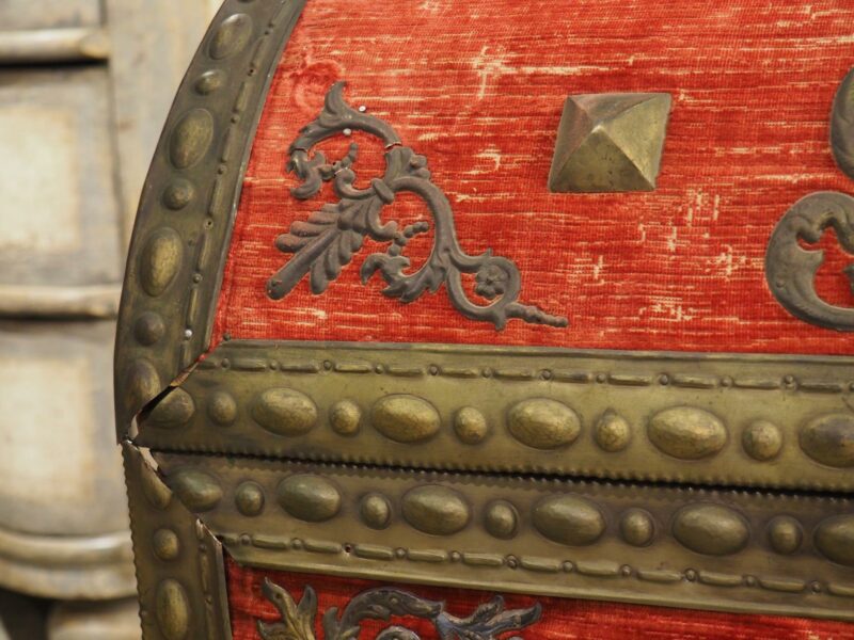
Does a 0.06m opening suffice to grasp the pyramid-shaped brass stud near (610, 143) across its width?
Yes
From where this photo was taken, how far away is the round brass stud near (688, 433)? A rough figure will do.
Along the camera's viewing axis, the round brass stud near (688, 433) is 0.54m out.
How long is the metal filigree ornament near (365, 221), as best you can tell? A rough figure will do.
The length of the metal filigree ornament near (365, 221) is about 0.11m.
